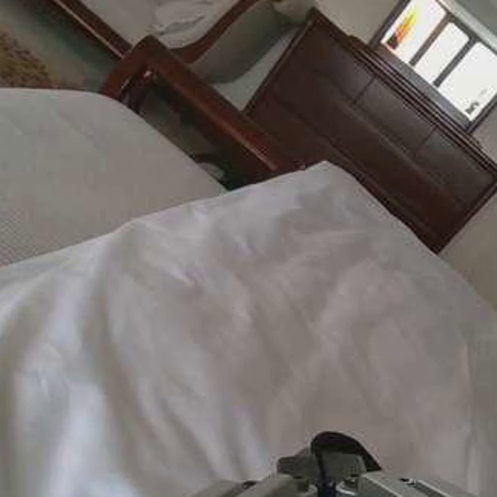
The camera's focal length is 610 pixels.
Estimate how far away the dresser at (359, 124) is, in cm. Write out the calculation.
Real size ~ 113.3 cm
Opposite edges: (280, 62), (473, 214)
Apparent size = sqrt((473 - 280)**2 + (214 - 62)**2) = 246 px
Distance from the camera = focal length * real size / apparent size = 610 * 113.3 / 246 = 280.9 cm
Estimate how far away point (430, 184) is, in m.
2.801
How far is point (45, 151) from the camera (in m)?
0.948
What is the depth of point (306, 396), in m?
0.514
